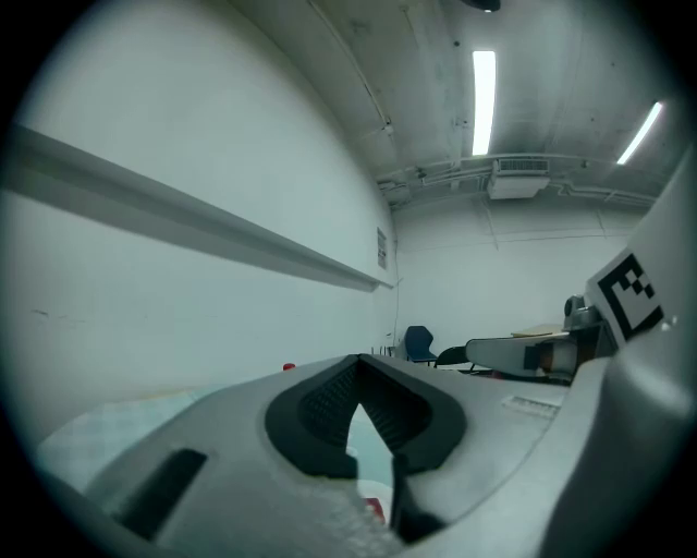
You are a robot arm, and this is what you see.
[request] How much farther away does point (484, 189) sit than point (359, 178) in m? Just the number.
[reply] 0.43
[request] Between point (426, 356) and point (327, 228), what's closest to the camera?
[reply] point (327, 228)
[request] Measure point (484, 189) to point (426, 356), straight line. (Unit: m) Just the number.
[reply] 3.17
